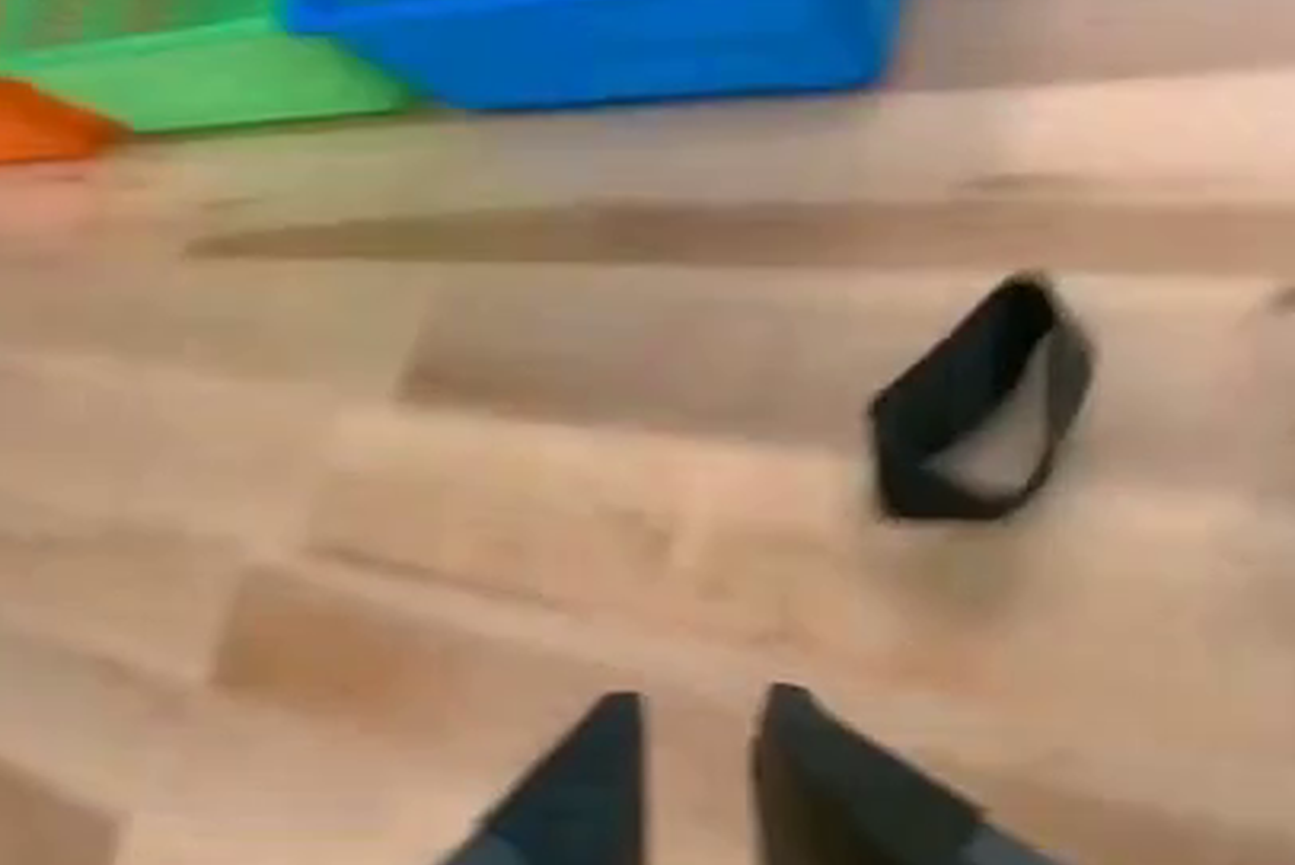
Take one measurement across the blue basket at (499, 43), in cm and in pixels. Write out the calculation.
Actual size ≈ 12.9 cm
Opposite edges: (349, 44), (888, 44)
Size in pixels = 888 - 349 = 539 px
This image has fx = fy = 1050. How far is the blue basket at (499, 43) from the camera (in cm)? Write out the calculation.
Depth = focal length · actual size / size in pixels = 1050 · 12.9 / 539 = 25.1 cm
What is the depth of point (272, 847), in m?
0.281
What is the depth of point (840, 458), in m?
0.229
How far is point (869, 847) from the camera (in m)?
0.071
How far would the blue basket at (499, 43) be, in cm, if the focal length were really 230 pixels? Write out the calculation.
Depth = focal length · actual size / size in pixels = 230 · 12.9 / 539 = 5.5 cm
